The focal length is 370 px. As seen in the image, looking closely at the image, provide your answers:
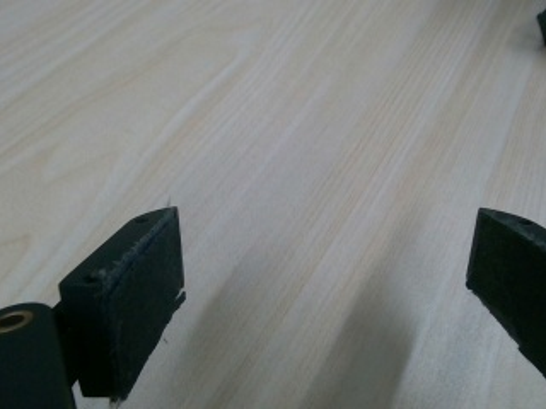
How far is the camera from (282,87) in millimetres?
166

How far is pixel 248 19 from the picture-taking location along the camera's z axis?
0.616ft

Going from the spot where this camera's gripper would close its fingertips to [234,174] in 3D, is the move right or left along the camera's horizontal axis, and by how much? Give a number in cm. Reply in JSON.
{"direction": "left", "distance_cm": 3.1}

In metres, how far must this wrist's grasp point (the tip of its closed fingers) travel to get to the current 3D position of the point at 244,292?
0.035

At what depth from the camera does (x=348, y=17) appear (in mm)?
190

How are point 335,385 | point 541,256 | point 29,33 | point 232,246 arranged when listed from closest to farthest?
point 541,256, point 335,385, point 232,246, point 29,33

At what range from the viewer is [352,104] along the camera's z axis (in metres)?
0.162

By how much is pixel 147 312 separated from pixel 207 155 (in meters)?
0.083

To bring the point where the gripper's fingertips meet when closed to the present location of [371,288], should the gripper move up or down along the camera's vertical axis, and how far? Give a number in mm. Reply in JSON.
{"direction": "down", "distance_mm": 21}

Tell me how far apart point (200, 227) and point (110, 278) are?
7.0cm

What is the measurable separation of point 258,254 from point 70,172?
0.078 m

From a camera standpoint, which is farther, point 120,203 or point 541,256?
point 120,203

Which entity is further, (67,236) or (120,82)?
(120,82)

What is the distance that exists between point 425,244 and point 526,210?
0.045 m

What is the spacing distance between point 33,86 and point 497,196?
0.651 ft

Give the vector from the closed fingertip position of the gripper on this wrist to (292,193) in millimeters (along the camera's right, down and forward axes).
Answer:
(-8, -12, 28)

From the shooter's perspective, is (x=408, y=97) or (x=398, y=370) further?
(x=408, y=97)

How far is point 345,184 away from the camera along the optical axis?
0.467 feet

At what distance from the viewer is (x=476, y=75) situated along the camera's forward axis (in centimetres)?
17.2

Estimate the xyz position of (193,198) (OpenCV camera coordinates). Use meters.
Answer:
(-0.029, -0.002, 0.139)

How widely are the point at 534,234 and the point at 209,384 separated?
9.5cm

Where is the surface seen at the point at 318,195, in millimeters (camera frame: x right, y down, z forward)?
(17, -4, 140)

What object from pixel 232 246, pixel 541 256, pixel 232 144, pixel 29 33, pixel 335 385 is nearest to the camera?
pixel 541 256

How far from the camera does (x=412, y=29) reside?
0.187 metres

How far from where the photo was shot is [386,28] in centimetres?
18.7

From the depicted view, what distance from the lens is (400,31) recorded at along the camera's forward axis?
18.6 cm

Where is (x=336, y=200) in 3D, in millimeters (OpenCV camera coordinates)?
(24, -2, 139)
